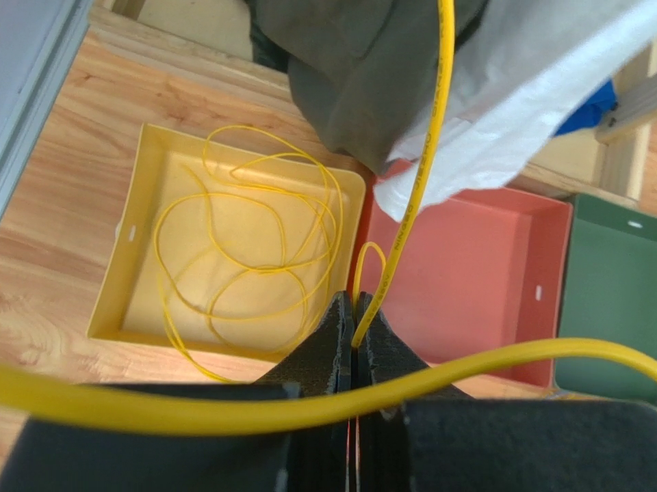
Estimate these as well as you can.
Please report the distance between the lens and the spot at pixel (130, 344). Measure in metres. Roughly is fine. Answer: Maybe 0.42 metres.
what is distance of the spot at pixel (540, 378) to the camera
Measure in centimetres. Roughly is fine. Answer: I'd estimate 41 centimetres.
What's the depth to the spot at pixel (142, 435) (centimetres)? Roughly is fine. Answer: Its depth is about 3 centimetres.
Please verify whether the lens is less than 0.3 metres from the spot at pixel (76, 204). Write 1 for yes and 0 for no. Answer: 0
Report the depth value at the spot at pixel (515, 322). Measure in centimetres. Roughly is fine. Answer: Estimated at 46 centimetres.
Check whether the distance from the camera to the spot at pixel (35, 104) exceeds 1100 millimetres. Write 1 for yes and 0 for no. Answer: 0
